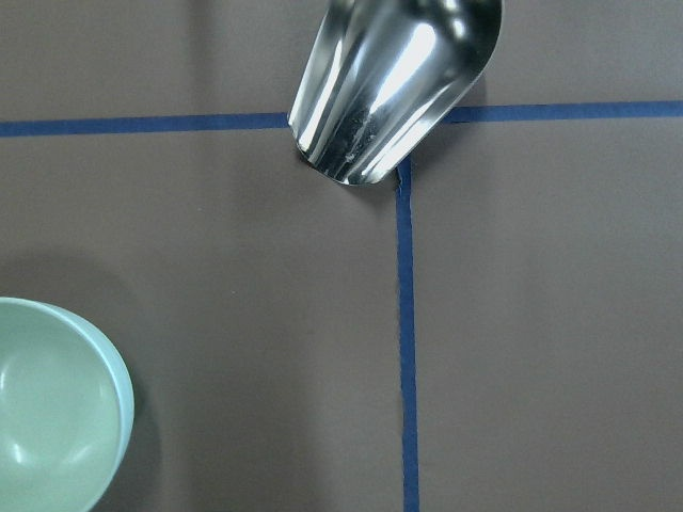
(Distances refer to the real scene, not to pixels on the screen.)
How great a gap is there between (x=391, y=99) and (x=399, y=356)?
162 millimetres

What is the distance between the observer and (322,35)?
29.1 cm

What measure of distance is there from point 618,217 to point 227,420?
0.939ft

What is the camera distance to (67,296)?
1.073ft

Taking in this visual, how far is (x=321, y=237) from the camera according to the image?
32.2 centimetres

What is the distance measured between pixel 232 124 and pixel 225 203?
0.169ft

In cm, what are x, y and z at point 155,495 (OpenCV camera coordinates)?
(-12.5, 16.1, 32.8)

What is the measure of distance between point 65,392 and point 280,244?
17.1 centimetres

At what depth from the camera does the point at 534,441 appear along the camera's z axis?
32.1 cm

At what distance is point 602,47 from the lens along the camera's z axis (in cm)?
31.5

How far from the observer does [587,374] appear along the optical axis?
0.320 meters

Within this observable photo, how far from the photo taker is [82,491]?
303mm

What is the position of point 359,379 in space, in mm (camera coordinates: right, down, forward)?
(11, 82, 323)

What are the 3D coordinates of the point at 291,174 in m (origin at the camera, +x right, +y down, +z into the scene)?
(-0.033, -0.052, 0.321)

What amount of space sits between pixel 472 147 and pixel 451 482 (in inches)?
8.60

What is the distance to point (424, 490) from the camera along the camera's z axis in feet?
1.059

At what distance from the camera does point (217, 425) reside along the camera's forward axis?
32.5 centimetres

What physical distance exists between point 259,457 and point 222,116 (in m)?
0.225
